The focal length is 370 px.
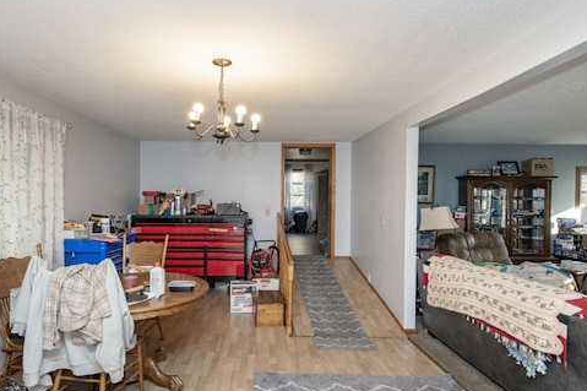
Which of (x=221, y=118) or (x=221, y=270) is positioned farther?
(x=221, y=270)

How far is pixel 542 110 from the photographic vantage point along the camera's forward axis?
4.32 meters

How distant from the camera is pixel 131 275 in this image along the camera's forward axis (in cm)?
292

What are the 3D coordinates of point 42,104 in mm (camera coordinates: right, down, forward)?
(-2411, -869, 3371)

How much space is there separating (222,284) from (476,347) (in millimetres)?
3688

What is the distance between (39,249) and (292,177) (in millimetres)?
9495

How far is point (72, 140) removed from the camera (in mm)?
3986

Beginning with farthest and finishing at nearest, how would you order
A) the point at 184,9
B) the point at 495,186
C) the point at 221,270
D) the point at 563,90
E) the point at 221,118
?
1. the point at 495,186
2. the point at 221,270
3. the point at 563,90
4. the point at 221,118
5. the point at 184,9

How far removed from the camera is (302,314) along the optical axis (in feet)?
14.8

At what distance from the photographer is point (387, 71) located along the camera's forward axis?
288 cm

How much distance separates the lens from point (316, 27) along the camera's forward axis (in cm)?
211

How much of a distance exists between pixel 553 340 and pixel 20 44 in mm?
3730

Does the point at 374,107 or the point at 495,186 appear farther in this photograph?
the point at 495,186

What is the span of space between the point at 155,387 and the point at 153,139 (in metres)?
4.35

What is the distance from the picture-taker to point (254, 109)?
409cm

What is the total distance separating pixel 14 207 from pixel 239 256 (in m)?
3.18

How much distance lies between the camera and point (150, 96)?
3467 millimetres

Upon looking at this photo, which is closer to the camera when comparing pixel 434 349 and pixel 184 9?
pixel 184 9

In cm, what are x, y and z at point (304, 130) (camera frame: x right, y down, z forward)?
(14, -94, 548)

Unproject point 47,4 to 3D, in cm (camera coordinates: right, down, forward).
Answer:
(-122, -95, 176)

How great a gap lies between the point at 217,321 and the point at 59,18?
3.35 meters

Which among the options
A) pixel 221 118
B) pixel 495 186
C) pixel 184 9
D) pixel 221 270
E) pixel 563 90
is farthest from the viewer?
pixel 495 186

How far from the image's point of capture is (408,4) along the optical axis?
188 centimetres
